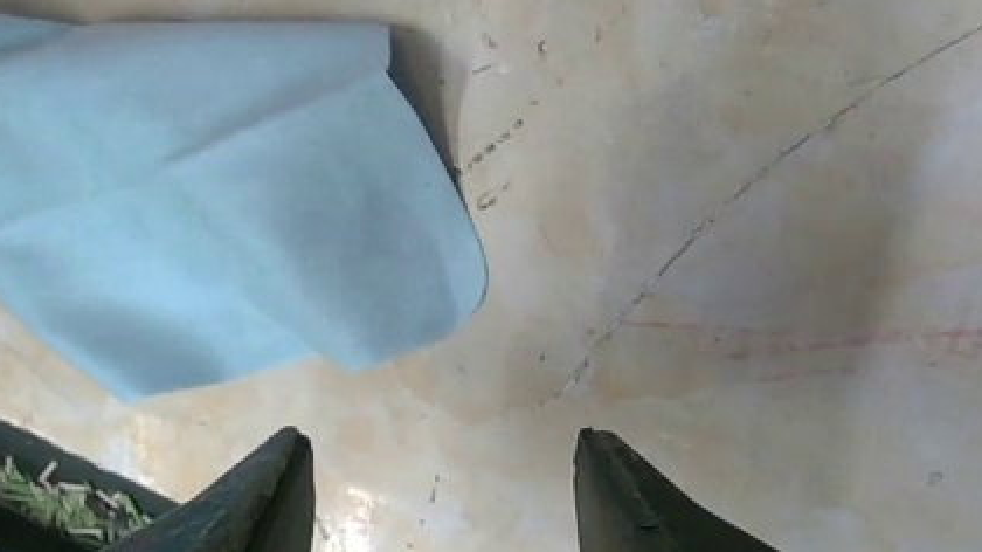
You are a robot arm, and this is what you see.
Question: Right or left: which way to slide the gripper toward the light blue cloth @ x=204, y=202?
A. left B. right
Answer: A

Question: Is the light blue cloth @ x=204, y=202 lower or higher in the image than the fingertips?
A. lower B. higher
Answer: B

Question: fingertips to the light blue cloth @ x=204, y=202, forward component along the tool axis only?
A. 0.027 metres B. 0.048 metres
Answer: B

